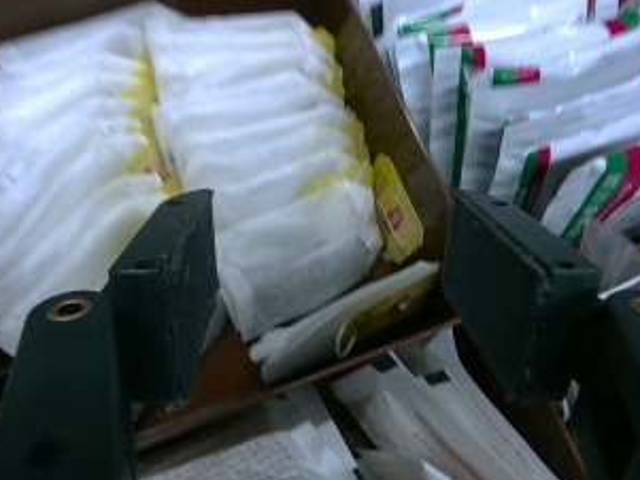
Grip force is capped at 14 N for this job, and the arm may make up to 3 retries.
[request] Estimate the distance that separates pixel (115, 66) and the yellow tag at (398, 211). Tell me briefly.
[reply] It comes to 9.9 cm.
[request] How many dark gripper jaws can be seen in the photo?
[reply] Two
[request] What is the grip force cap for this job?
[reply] 14 N
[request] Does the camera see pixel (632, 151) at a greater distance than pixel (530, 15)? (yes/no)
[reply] no
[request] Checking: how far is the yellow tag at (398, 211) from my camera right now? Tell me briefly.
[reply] That's 14.9 cm.
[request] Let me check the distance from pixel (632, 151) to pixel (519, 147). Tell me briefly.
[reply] About 2.5 cm apart.
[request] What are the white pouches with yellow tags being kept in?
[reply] A brown box or tray
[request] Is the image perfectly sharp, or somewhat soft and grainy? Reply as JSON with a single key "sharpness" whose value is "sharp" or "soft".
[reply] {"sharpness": "soft"}
